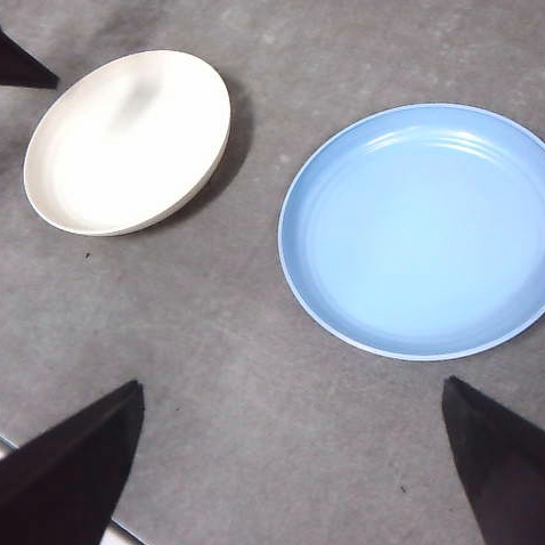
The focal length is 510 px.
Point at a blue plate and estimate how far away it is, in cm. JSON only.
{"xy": [429, 222], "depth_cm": 37.3}
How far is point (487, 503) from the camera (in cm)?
10.0
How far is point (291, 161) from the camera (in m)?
0.432
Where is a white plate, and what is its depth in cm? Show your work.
Position in the image: (130, 143)
Edge pixels: (50, 223), (208, 65)
Span in pixels = sqrt((208 - 50)**2 + (223 - 65)**2) = 223 px
Physical span ~ 19.2 cm
Depth = focal length * physical span / span in pixels = 510 * 19.2 / 223 = 43.9 cm
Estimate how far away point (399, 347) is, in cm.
33.5
